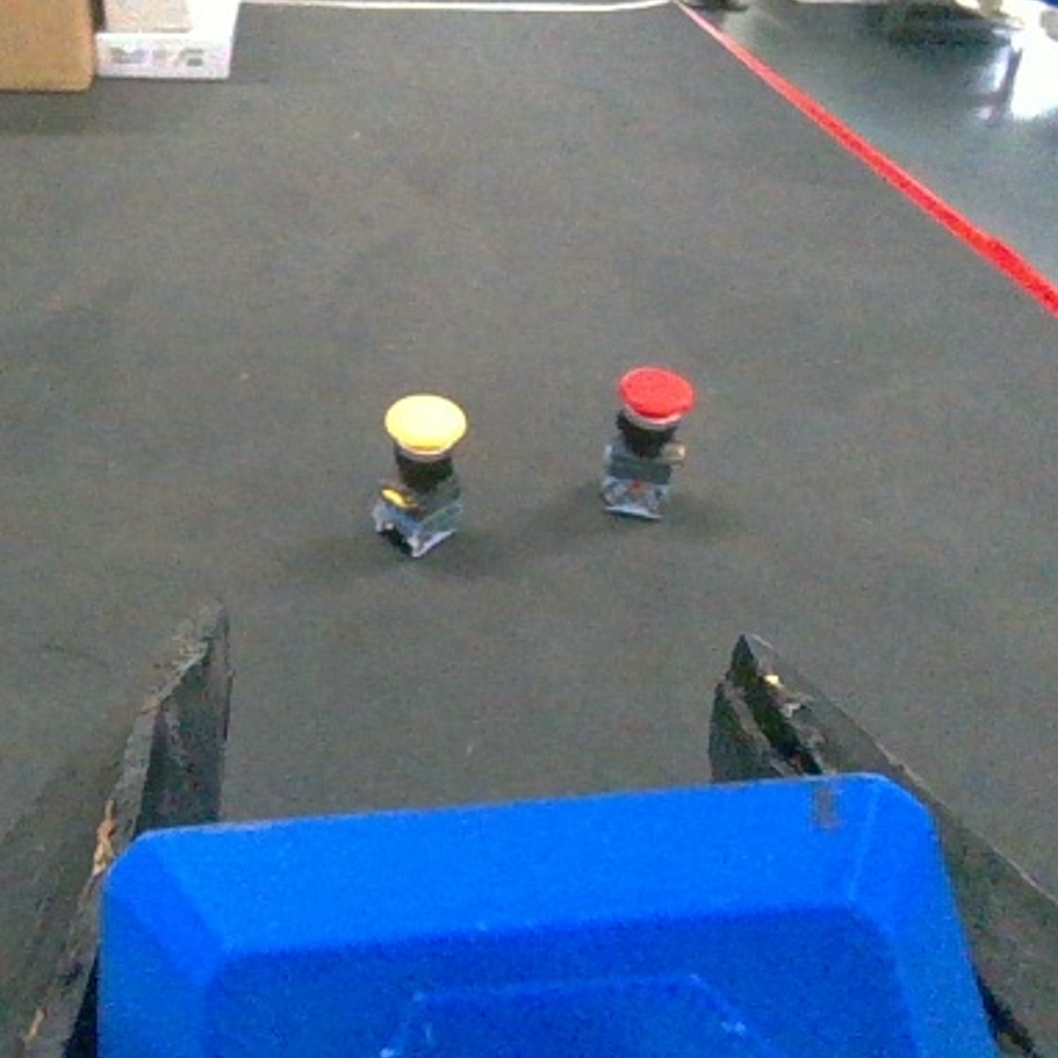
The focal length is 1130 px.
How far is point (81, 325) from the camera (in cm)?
76.8
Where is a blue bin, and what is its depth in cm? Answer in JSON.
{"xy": [765, 923], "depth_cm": 5.8}
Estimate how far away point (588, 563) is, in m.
0.585
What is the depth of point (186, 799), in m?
0.092
